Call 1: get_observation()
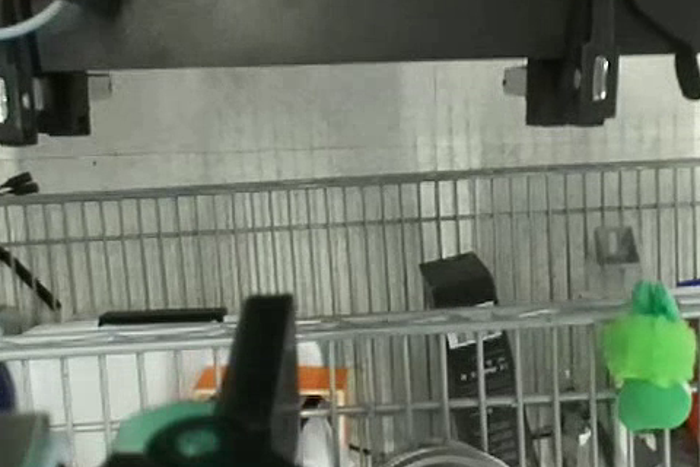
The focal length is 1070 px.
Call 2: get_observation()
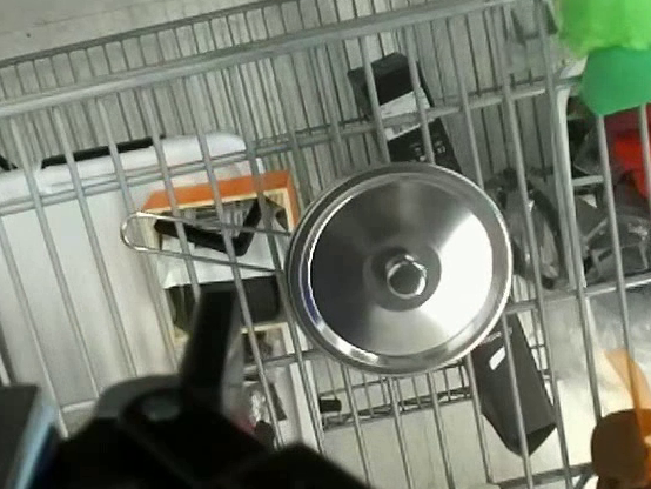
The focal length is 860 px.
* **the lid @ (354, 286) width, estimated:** 0.10 metres
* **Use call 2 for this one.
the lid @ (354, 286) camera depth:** 0.39 metres
